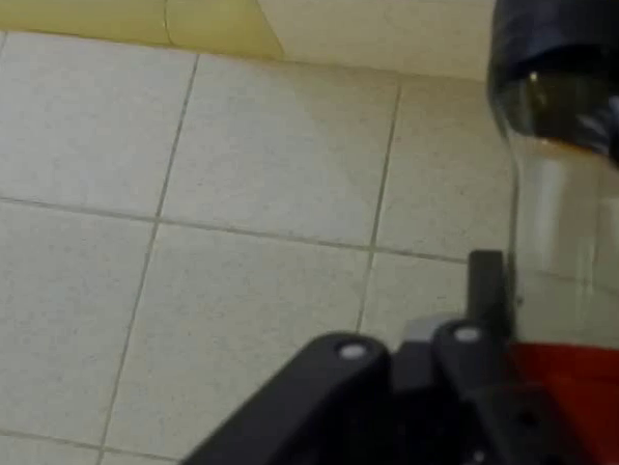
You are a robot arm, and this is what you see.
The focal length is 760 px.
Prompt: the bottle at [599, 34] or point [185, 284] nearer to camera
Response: the bottle at [599, 34]

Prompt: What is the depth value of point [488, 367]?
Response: 11.2 centimetres

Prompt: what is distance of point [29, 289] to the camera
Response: 39.0 centimetres

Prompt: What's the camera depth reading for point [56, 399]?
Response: 37.4 centimetres

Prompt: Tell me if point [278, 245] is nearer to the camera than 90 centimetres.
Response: yes

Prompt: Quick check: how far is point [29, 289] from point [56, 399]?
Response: 5.5 centimetres

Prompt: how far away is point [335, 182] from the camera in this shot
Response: 37.0 centimetres

